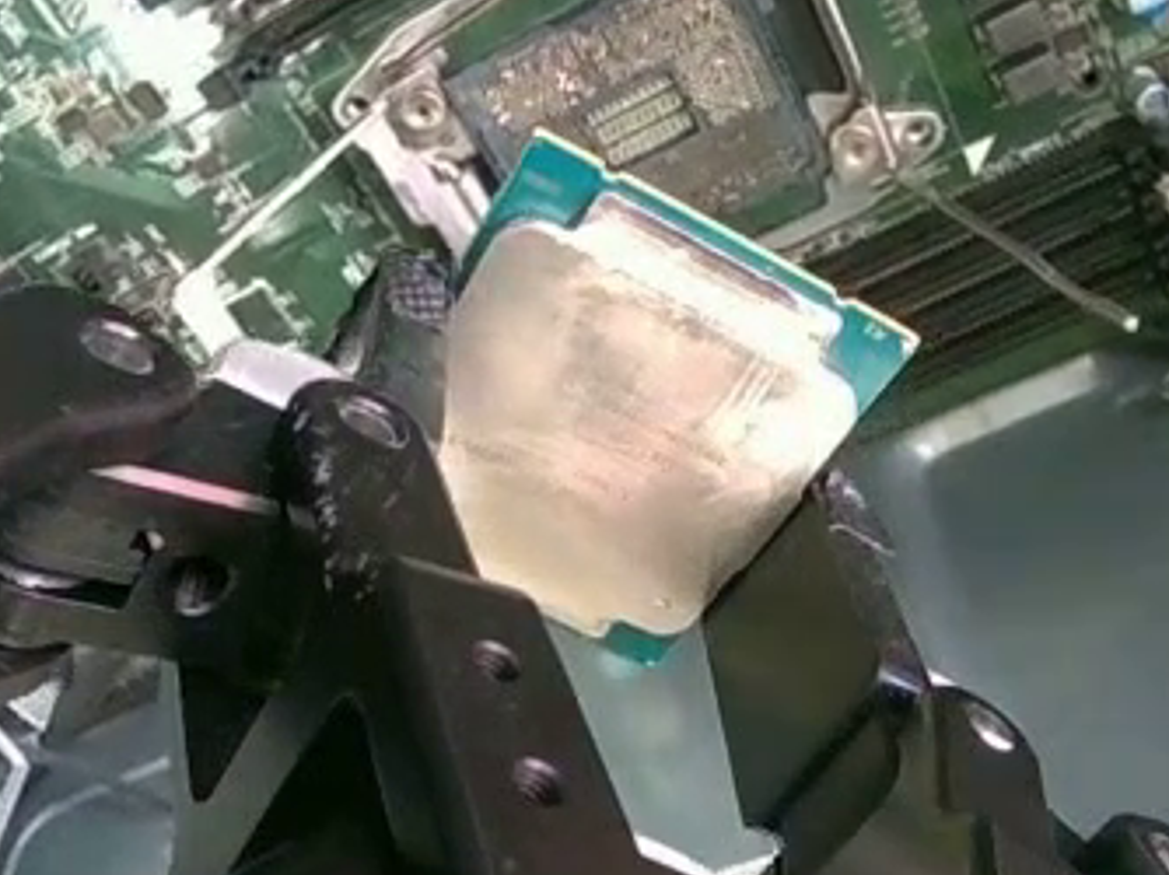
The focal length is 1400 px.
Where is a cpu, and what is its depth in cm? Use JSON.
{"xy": [663, 407], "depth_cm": 14.1}
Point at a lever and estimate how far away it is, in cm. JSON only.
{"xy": [1020, 243], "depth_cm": 27.9}
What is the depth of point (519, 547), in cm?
15.3
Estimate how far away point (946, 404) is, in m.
0.302
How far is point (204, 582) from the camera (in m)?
0.109
